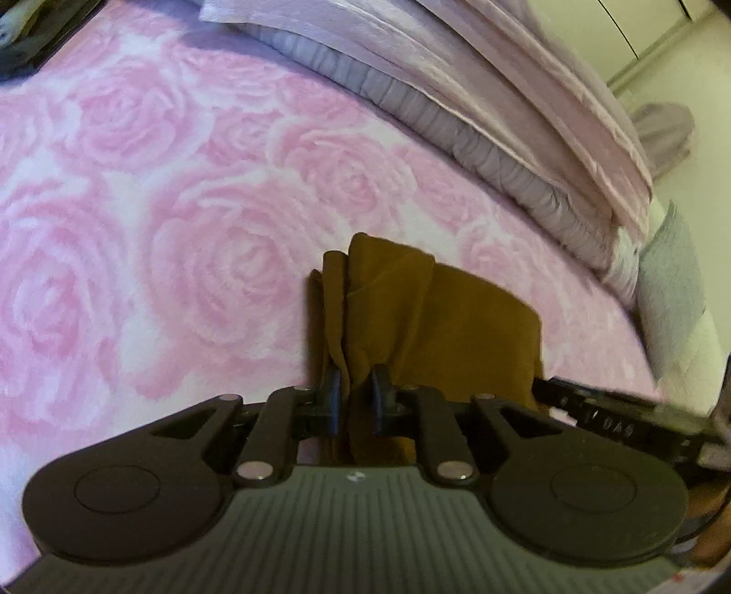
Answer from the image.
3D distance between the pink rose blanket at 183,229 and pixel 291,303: 3.0 inches
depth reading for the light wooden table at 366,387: Not in frame
